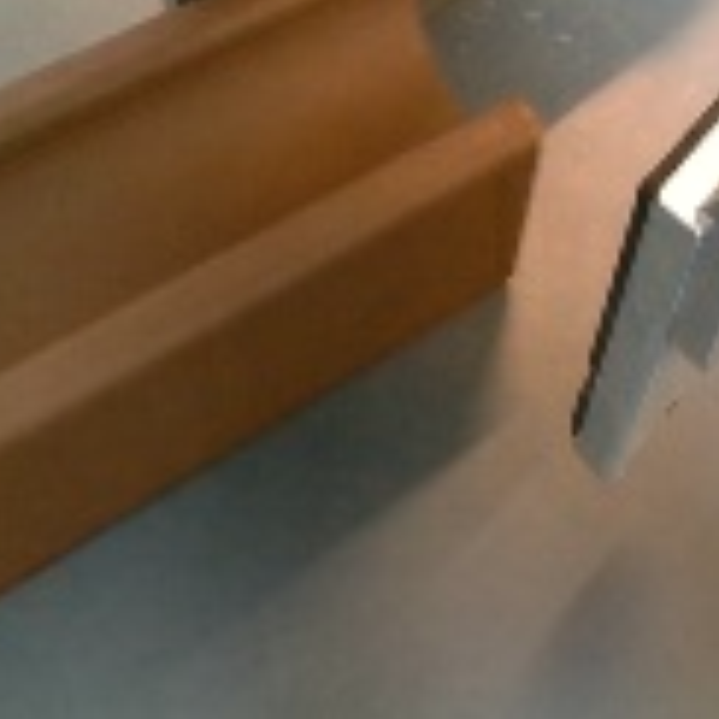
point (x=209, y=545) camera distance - 142mm
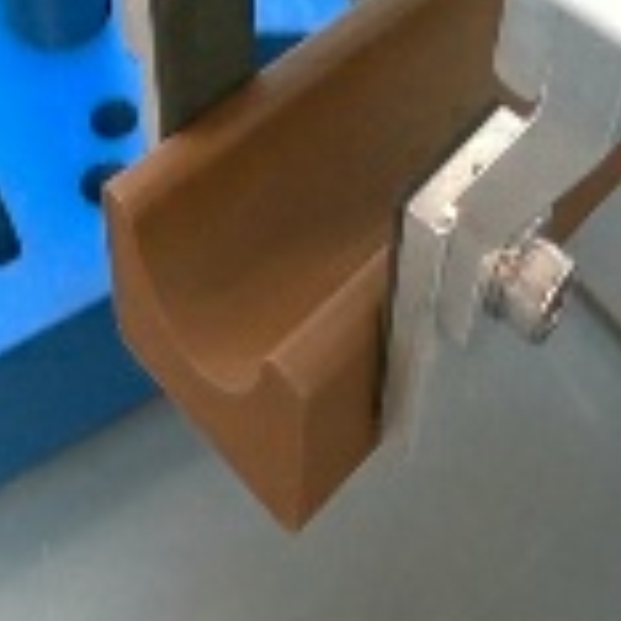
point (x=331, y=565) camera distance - 284mm
